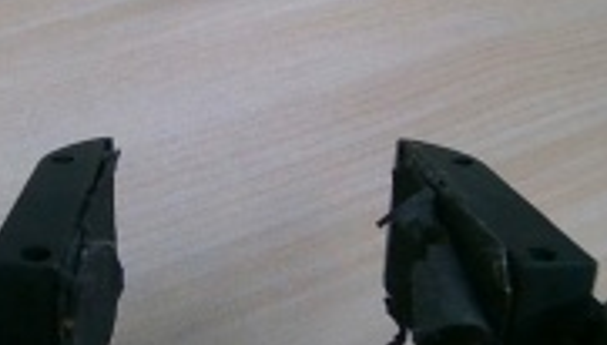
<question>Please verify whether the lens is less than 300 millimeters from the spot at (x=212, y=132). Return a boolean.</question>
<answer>true</answer>
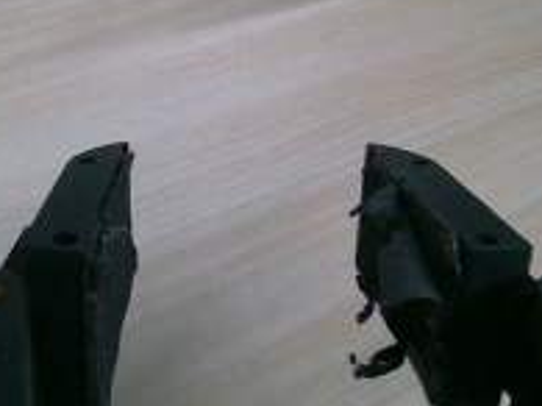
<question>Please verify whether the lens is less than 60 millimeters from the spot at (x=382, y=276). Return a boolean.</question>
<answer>false</answer>
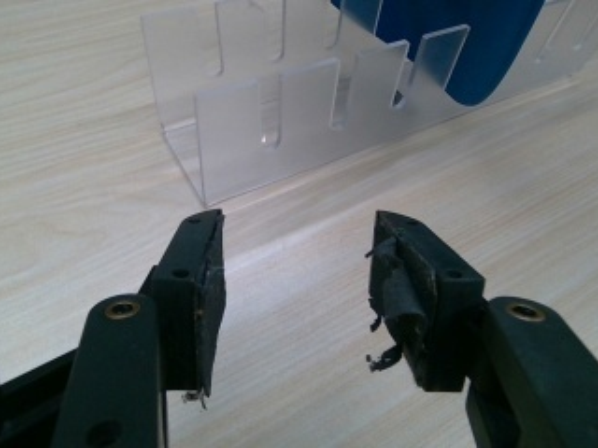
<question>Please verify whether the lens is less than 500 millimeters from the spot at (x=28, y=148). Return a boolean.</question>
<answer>true</answer>
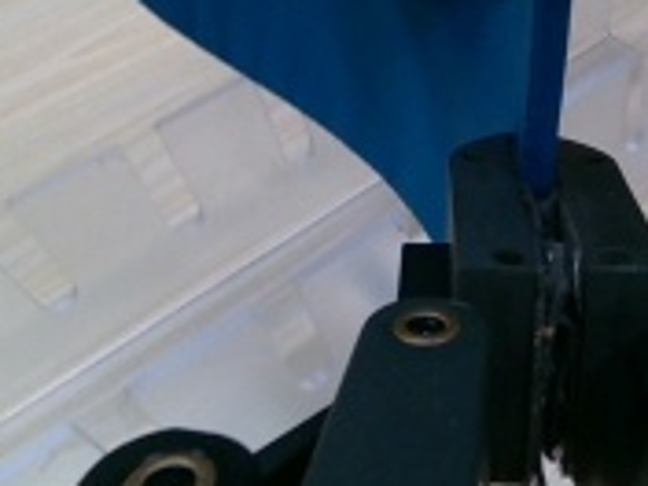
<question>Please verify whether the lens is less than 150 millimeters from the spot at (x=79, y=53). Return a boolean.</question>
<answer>false</answer>
